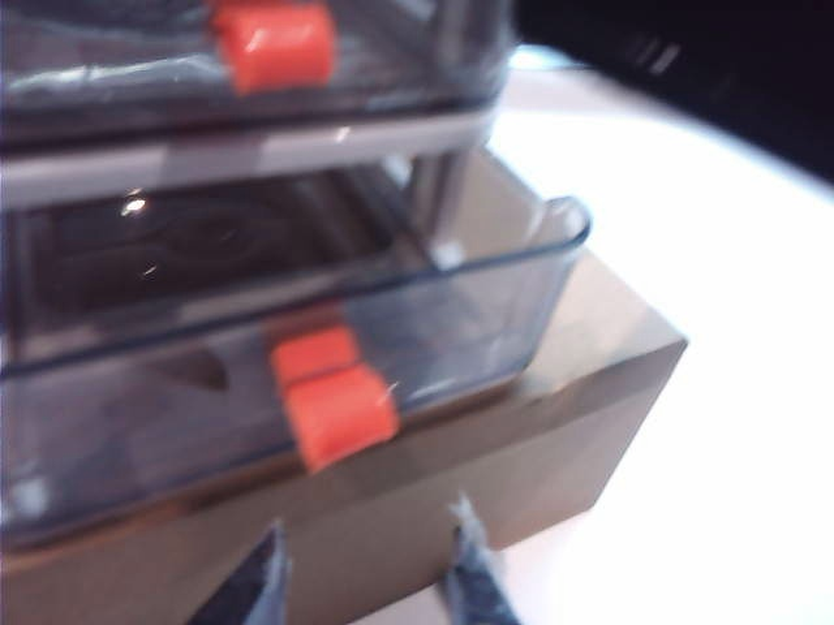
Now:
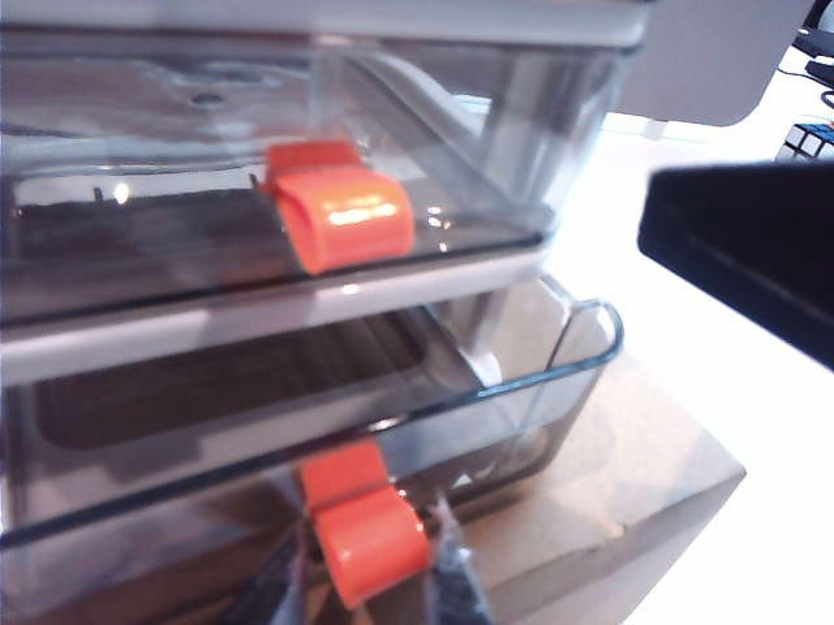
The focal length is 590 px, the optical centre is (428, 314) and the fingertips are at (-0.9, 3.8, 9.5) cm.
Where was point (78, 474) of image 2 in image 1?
[70, 331]
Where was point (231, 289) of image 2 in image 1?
[184, 130]
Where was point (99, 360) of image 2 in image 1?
[73, 191]
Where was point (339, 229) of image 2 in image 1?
[262, 54]
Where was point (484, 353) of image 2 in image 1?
[447, 239]
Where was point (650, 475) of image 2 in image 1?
[597, 341]
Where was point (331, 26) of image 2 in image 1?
out of view
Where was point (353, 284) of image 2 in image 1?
[294, 132]
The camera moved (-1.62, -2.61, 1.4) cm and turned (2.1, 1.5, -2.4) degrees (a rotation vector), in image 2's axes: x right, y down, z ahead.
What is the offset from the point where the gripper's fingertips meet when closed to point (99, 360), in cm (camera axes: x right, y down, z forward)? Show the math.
In image 1: (73, 191)
Lens distortion: small
Without the rotation = (73, 191) rotated by (-2.1, -1.5, 2.4) degrees = (59, 196)
Shift in y = 196 - 360 = -164 px
Pixels from centre = 196 - 314 = -118 px
Depth = (focal length * move down - pixels from centre * move ahead) / shift = (590 * (-2.61) - (-118) * 1.4) / (-164) = (-1539.9 - (-165.2)) / (-164) = -1374.7 / (-164) = 8.4 cm
Right of the camera = (x - centre x) * depth / focal length = (99 - 428) * 8.4 / 590 = -4.7 cm
Down from the camera = (y - centre y) * depth / focal length = (360 - 314) * 8.4 / 590 = 0.7 cm
From the fingertips = (right, down, depth) - fingertips = (-4.7, 0.7, 8.4) - (-0.9, 3.8, 9.5) = (-3.8, -3.1, -1.1) cm
Is that point where the fingertips would close? no
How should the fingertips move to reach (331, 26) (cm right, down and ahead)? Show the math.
In image 1: out of view, so can't triangulate
Estimated depth ≈ 7.7 cm
Right of the camera = (x - centre x) * depth / focal length = (331 - 428) * 7.7 / 590 = -1.3 cm
Down from the camera = (y - centre y) * depth / focal length = (26 - 314) * 7.7 / 590 = -3.8 cm
From the fingertips = (right, down, depth) - fingertips = (-1.3, -3.8, 7.7) - (-0.9, 3.8, 9.5) = (-0.4, -7.6, -1.8) cm
Is that point where the fingertips would close? no
